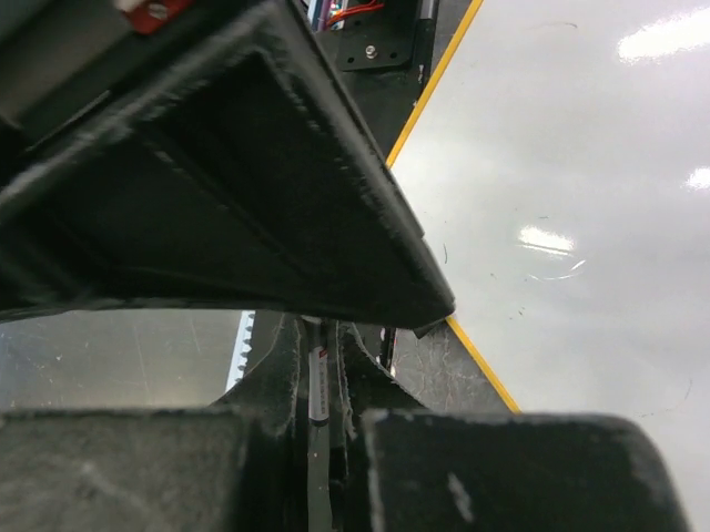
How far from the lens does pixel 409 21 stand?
423 millimetres

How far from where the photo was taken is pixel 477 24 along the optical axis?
0.874ft

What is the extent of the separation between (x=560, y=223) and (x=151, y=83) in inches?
9.06

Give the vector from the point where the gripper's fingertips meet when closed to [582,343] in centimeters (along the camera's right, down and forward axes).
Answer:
(12.8, 2.3, 10.6)

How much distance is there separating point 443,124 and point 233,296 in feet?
0.76

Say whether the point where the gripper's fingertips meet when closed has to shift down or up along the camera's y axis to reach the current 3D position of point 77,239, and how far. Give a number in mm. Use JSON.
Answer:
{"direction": "up", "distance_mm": 22}

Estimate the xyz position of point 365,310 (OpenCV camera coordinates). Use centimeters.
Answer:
(0.2, 1.1, 11.3)

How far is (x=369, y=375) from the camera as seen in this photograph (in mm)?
91

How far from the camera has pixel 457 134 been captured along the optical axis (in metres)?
0.29

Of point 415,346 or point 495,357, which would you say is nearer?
point 495,357

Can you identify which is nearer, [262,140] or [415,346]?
[262,140]

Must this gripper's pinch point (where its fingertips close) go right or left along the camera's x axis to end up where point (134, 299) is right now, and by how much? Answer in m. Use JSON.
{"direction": "left", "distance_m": 0.034}

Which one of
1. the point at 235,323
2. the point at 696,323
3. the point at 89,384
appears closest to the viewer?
the point at 696,323

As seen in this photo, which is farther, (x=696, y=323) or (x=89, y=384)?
(x=89, y=384)

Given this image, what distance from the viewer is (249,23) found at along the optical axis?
0.206 ft

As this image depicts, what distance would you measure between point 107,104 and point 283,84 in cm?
2.5

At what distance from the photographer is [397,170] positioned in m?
0.34

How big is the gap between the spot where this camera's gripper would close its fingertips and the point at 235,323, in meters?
0.27

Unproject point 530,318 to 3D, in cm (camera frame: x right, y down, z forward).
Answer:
(9.9, 3.0, 27.7)

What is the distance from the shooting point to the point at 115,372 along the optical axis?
0.43m

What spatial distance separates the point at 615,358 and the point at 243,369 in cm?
26.9

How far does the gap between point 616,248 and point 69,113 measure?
9.21 inches

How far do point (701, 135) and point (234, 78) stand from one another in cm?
20.5

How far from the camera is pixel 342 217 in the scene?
0.09 metres

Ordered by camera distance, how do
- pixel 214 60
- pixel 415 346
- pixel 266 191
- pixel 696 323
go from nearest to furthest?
pixel 214 60
pixel 266 191
pixel 696 323
pixel 415 346

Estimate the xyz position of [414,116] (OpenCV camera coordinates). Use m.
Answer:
(0.038, -0.098, 0.317)

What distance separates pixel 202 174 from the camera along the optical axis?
0.08m
